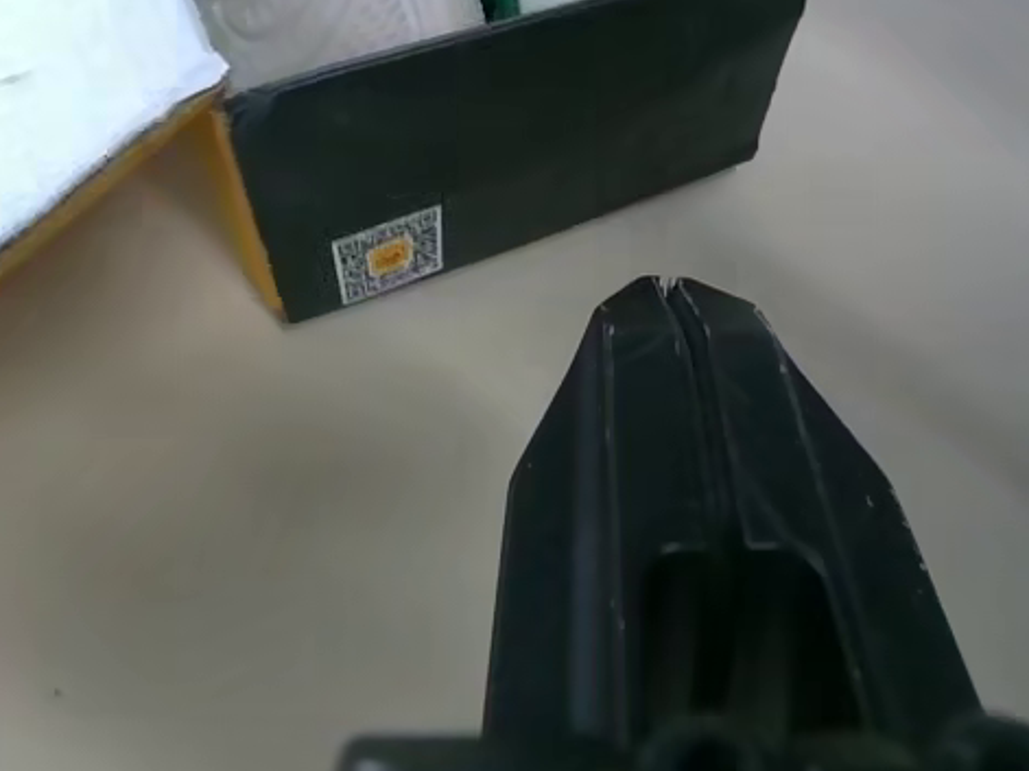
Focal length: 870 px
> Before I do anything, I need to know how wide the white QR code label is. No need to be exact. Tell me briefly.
22 mm or so.
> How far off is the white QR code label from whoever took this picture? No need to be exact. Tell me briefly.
182 mm.
